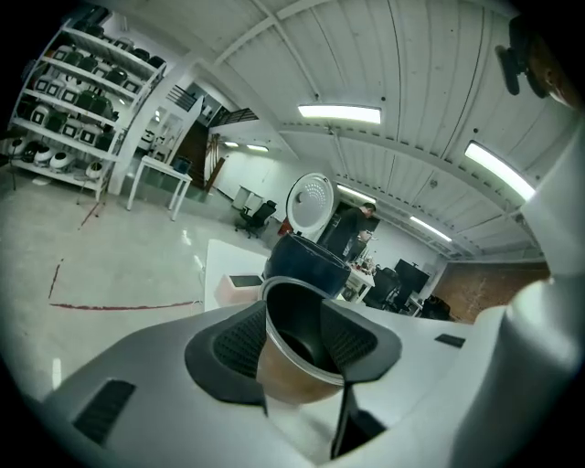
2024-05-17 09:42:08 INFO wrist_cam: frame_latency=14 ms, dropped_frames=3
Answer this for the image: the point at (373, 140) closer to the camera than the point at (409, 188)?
Yes.
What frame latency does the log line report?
The log line reports a frame latency of 14 ms.
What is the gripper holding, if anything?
A round pot with a dark inside
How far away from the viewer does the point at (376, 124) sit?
The camera is separated from the point at (376, 124) by 1.57 metres.
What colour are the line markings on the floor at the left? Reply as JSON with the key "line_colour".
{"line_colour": "red"}
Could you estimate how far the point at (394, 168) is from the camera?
From where the picture was taken, the point at (394, 168) is about 2.24 metres away.
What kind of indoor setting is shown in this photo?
A workshop or lab-like room
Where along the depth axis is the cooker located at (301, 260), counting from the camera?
The photo places the cooker located at (301, 260) at a depth of 0.37 metres.
